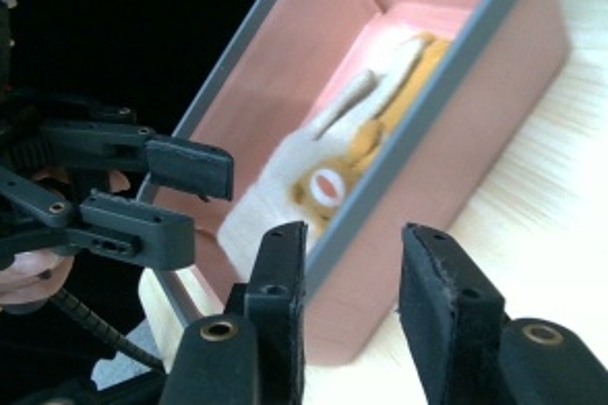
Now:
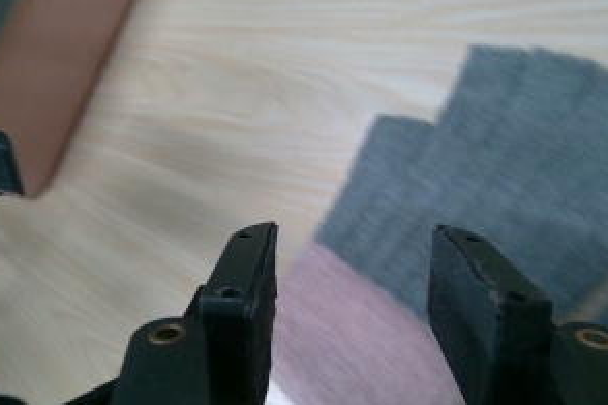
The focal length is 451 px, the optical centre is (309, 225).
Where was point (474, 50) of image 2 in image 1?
out of view
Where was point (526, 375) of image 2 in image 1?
on the gripper
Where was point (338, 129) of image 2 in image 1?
out of view
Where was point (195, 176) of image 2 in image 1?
out of view
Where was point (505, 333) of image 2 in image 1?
on the gripper
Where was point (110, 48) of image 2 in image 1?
[476, 186]
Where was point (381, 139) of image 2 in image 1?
out of view
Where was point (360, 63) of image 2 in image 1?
out of view
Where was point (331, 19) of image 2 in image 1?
out of view
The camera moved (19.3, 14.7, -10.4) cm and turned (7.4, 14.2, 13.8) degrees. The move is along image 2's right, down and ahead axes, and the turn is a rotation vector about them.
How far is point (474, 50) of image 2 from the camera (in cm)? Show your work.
In image 1: out of view, so can't triangulate
Depth by eye ≈ 18.2 cm
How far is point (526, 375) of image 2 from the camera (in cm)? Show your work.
In image 1: it moves with the camera, so can't triangulate
Depth by eye ≈ 7.1 cm
